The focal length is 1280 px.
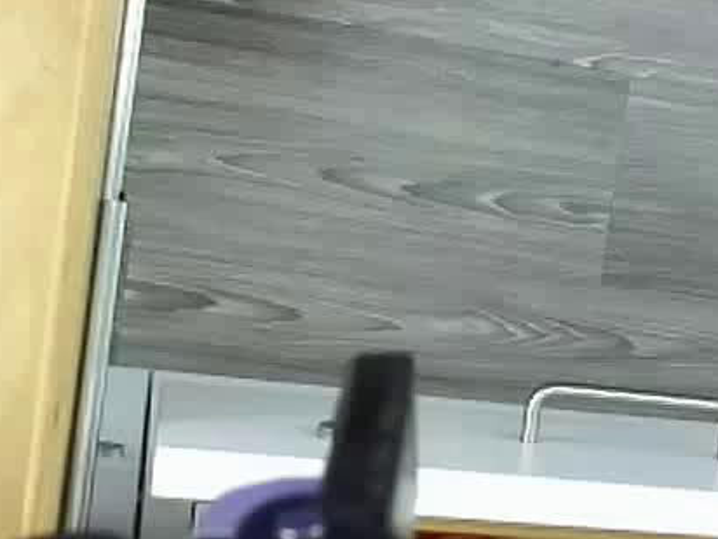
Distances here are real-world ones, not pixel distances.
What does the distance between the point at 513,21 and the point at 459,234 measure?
23.5 cm

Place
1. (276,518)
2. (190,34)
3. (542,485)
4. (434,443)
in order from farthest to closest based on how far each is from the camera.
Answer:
1. (190,34)
2. (434,443)
3. (542,485)
4. (276,518)

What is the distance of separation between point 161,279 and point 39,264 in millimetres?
746

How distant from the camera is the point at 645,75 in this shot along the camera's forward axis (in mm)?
1390

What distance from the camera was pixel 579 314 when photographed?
140.1 centimetres

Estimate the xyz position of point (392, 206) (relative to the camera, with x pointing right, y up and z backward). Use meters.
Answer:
(0.038, 0.066, -1.359)

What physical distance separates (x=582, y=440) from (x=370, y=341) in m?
0.765

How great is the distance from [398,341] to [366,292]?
2.49 inches

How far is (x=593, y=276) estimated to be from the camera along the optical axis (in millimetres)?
1400

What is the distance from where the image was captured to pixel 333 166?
1.346 meters

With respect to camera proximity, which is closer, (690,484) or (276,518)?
(276,518)

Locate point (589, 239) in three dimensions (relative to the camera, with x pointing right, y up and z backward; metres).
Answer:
(0.256, 0.033, -1.396)

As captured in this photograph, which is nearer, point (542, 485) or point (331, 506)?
point (331, 506)

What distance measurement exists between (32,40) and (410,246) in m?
0.812

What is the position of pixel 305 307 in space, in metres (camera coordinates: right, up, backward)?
(-0.053, -0.040, -1.358)

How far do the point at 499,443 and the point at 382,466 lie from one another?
461 mm

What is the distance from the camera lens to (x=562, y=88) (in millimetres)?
1376

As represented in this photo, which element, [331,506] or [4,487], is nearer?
[331,506]

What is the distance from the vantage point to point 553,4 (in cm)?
136.6

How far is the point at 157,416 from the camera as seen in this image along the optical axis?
54.7 centimetres

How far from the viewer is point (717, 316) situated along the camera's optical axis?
1.426 metres

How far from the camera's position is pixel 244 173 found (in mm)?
1333

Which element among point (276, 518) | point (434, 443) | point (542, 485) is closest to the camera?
point (276, 518)
